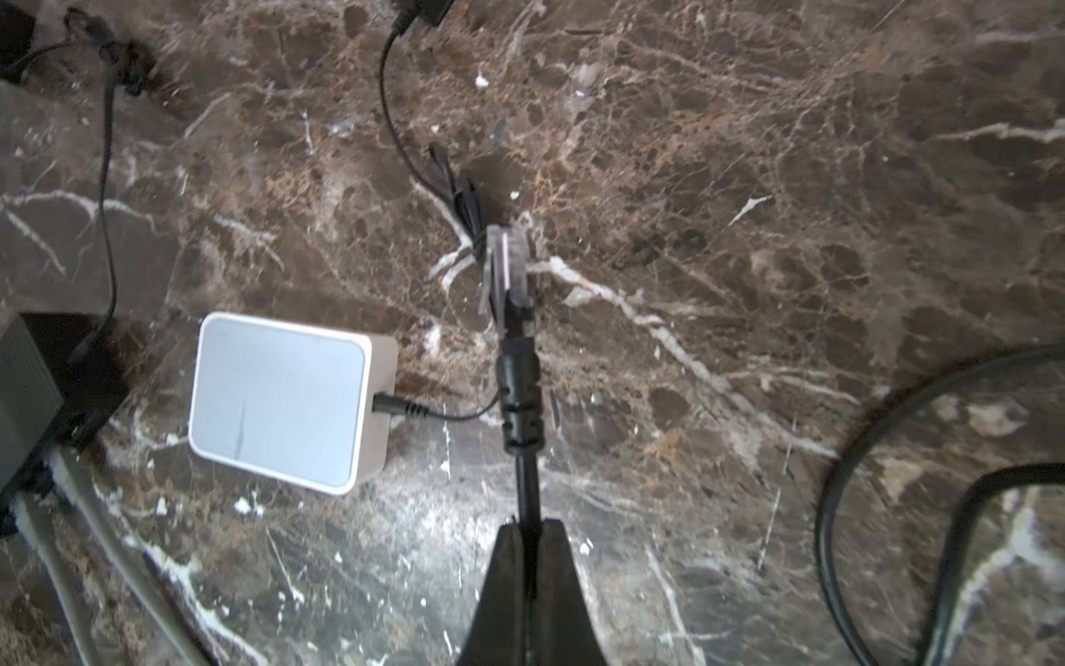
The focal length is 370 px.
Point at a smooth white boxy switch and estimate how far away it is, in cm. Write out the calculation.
Pixel: (286, 382)
Edge pixels: (280, 479), (303, 325)
Span in pixels = √((303 − 280)² + (479 − 325)²) = 156 px
Physical span ≈ 7.0 cm
Depth = focal length × physical span ÷ span in pixels = 370 × 7.0 ÷ 156 = 16.6 cm
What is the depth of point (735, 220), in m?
0.156
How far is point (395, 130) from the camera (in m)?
0.195
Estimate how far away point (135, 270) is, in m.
0.238
